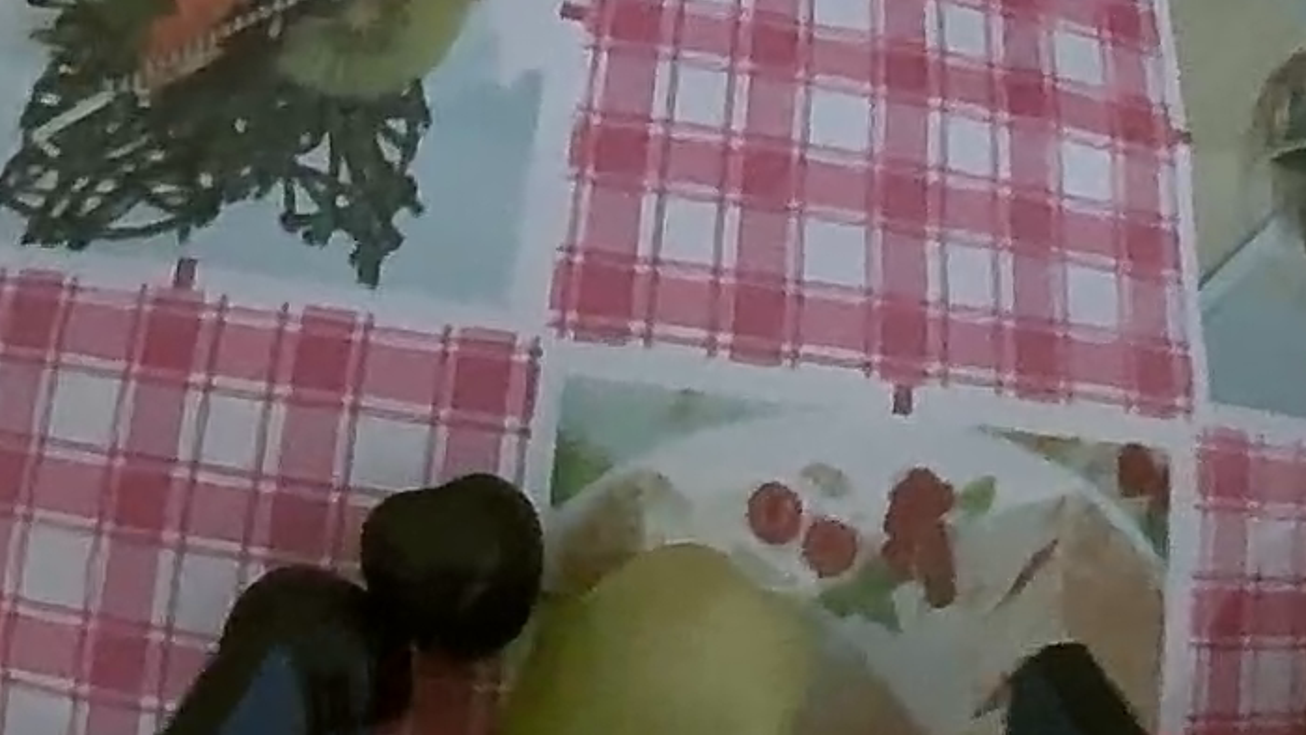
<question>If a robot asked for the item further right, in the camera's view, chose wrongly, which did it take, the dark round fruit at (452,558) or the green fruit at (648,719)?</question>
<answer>the dark round fruit</answer>
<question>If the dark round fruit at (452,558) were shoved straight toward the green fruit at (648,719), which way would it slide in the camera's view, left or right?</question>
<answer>right</answer>
